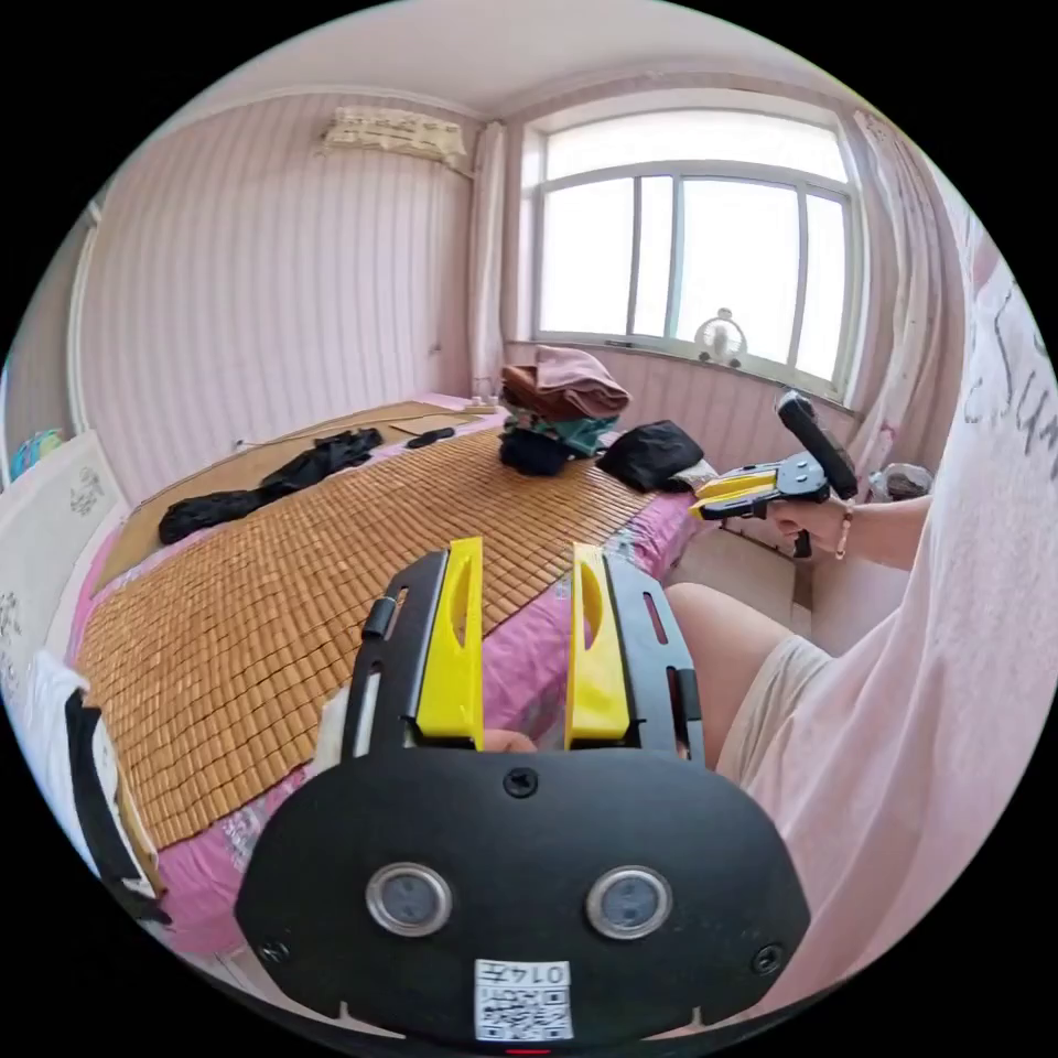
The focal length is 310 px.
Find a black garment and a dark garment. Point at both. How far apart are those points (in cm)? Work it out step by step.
Black garment: pixel (645, 457), depth ≈ 103.5 cm
Dark garment: pixel (519, 450), depth ≈ 105.6 cm
Gap in the image plane ≈ 44.4 cm
Depth gap = 105.6 - 103.5 = 2.1 cm
Distance = sqrt(gap in the image plane^2 + depth gap^2) = sqrt(44.4^2 + 2.1^2) = 44.4 cm
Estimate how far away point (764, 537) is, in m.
1.796
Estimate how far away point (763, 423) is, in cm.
145.1
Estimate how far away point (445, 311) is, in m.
2.173
